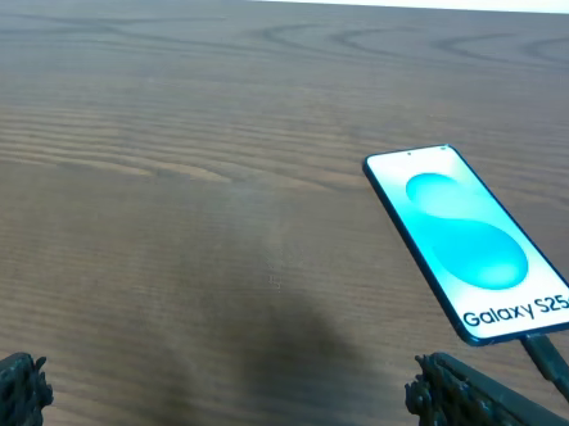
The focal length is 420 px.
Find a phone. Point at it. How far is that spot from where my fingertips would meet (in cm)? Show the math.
Where the fingertips would meet: pixel (219, 379), depth ≈ 9.5 cm
Phone: pixel (507, 299), depth ≈ 23.6 cm
Ahead = object depth - fingertip depth = 23.6 - 9.5 = 14.1 cm
Right of the fingertips ≈ 16.3 cm
Down from the fingertips ≈ 0.5 cm
Total distance = √(ahead² + right² + down²) = √(14.1² + 16.3² + 0.5²) = 21.6 cm
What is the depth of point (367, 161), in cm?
31.8
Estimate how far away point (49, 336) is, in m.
0.234
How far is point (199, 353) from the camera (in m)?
0.226
